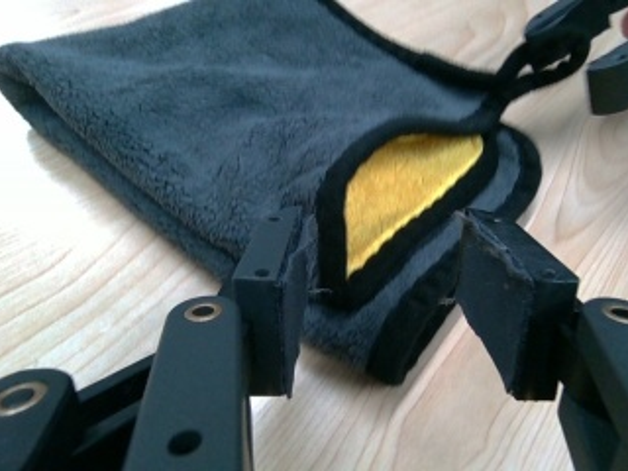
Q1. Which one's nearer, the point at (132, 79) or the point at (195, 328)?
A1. point at (195, 328)

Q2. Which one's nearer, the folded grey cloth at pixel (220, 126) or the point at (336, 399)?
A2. point at (336, 399)

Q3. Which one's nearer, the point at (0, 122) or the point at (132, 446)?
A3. point at (132, 446)

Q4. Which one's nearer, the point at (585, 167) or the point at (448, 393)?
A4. point at (448, 393)

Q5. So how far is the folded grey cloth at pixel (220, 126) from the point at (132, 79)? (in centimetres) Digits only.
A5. 4.1

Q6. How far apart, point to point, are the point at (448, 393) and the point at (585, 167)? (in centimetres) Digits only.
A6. 15.0

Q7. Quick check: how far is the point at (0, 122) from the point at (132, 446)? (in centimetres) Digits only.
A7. 19.5

